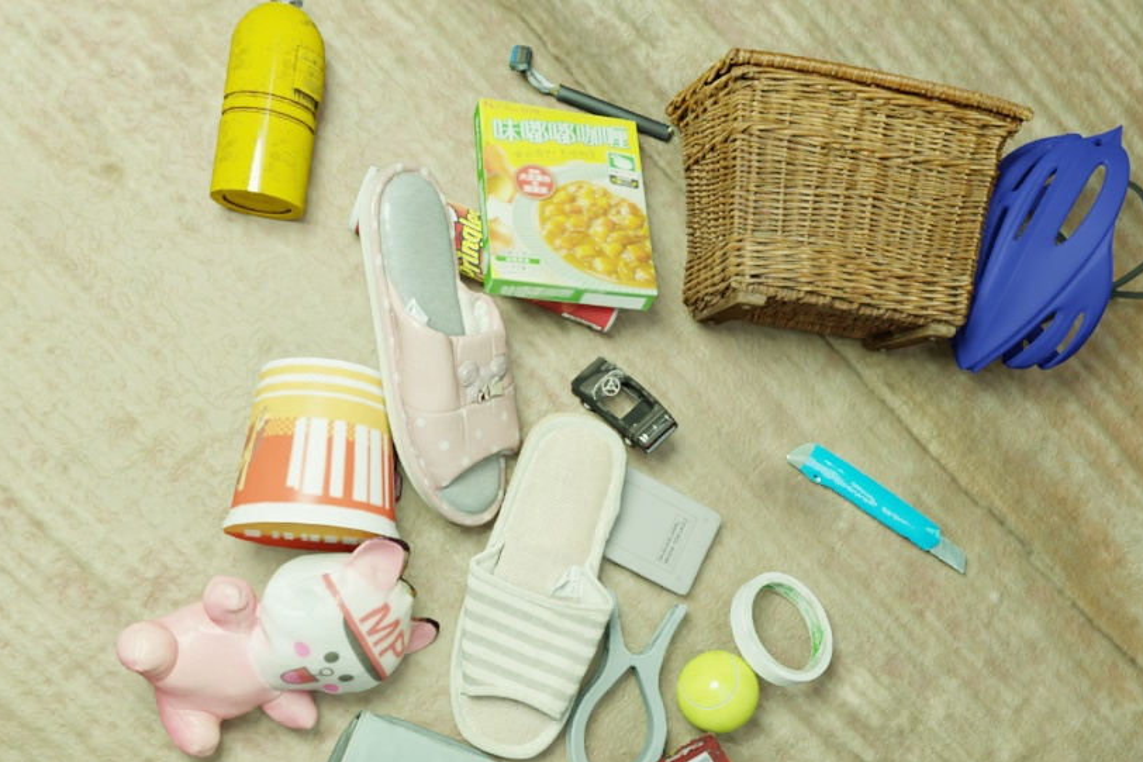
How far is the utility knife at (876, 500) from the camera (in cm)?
109.2
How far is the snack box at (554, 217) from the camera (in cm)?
100.1
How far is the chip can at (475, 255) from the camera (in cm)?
100.9
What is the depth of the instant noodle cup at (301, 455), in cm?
94.6
